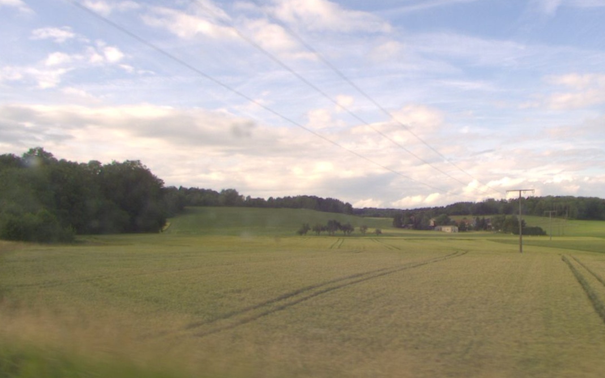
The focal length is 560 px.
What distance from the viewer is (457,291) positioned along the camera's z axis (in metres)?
40.6

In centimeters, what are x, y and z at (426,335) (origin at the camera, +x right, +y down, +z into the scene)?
(598, 672, 2572)

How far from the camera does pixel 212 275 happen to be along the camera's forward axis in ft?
169

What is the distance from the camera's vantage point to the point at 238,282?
4664 cm

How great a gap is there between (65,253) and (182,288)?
4071 cm

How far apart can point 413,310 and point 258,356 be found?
1274 cm

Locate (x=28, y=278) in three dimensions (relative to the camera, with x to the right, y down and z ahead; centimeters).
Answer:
(-2305, 745, 5040)

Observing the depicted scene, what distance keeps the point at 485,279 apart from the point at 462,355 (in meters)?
29.1

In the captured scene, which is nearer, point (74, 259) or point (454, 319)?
point (454, 319)

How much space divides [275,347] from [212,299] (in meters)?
14.5

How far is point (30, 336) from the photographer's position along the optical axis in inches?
268

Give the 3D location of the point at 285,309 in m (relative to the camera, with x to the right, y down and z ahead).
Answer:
(-0.99, 7.07, 33.71)

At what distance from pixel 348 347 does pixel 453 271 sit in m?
36.5

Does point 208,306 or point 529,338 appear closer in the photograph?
point 529,338

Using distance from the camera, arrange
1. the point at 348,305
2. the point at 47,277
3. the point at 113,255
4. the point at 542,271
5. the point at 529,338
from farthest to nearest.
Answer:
the point at 113,255 > the point at 542,271 > the point at 47,277 > the point at 348,305 > the point at 529,338

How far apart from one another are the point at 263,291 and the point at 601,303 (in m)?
23.6

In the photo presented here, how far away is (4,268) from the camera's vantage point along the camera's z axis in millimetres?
58621

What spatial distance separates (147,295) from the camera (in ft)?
130

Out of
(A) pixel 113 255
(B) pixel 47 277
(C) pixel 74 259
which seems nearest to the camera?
(B) pixel 47 277

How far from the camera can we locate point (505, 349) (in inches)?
870

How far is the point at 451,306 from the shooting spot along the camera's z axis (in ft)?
111

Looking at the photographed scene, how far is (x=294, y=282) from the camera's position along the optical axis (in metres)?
46.5

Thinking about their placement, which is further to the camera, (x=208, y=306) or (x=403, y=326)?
(x=208, y=306)
